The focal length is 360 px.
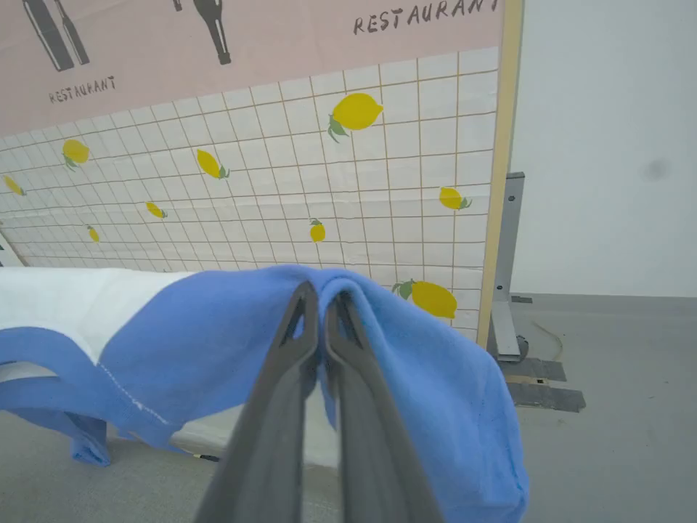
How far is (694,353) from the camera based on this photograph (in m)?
0.759

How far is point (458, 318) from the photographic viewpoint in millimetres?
699

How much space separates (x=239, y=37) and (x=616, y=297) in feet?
2.890

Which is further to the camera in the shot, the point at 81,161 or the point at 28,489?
the point at 81,161

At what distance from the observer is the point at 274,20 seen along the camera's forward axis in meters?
0.469

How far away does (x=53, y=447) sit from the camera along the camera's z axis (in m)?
0.369

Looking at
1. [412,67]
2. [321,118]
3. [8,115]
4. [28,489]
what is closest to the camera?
[28,489]

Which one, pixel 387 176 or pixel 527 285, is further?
pixel 527 285

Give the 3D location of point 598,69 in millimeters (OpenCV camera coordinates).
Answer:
(385, -297, 583)

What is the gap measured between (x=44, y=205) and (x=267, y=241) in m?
0.599

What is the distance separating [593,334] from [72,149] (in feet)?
3.850

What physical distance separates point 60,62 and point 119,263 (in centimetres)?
47.0

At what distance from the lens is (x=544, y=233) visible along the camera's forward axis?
2.494 feet

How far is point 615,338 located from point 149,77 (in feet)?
3.410

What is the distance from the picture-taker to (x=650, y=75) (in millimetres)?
575

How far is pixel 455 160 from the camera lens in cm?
52.8

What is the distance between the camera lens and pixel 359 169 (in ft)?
1.863

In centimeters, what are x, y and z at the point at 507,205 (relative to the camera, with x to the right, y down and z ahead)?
(29.5, -10.3, 70.6)

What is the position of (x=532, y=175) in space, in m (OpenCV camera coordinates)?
(0.338, -0.158, 0.698)

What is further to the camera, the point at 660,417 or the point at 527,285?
the point at 527,285

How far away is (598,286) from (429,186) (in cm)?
49.8

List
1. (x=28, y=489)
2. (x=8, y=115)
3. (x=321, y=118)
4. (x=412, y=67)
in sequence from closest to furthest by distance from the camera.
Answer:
(x=28, y=489)
(x=412, y=67)
(x=321, y=118)
(x=8, y=115)

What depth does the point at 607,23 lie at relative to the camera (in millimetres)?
547
